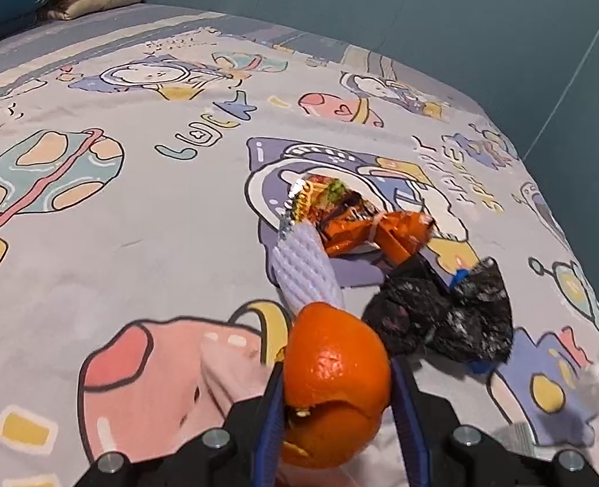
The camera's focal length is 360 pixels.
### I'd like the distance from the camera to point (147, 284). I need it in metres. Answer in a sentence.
I'd estimate 0.241 m.

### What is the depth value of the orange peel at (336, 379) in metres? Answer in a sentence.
It's roughly 0.096 m from the lens.

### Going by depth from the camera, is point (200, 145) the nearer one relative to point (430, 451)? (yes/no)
No.

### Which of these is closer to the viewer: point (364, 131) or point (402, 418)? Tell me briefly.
Closer: point (402, 418)

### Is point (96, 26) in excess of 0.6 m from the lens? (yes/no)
Yes.

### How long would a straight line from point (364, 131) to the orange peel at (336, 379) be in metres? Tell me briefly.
Around 0.520 m.

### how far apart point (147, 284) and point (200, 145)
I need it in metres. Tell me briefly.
Estimated: 0.215 m.

